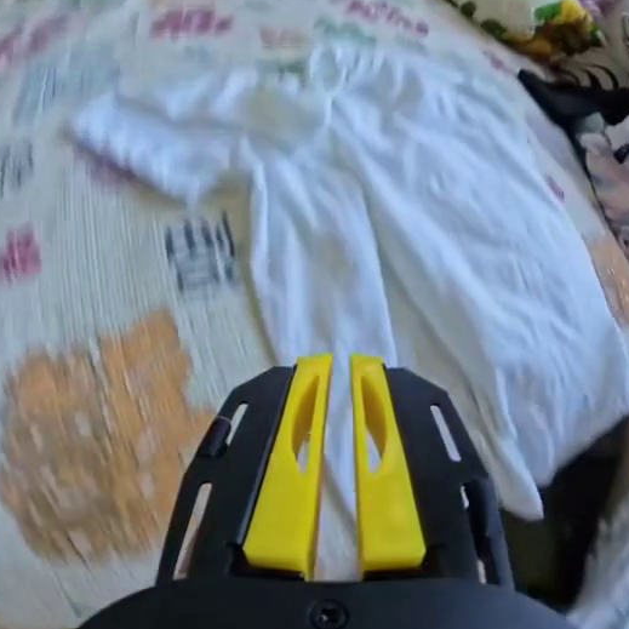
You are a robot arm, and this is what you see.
Input: camera-to-point (537, 188) minus camera-to-point (121, 213)? Report lengths in inches. Leave out the unit.
Output: 8.4
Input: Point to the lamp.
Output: not in this picture
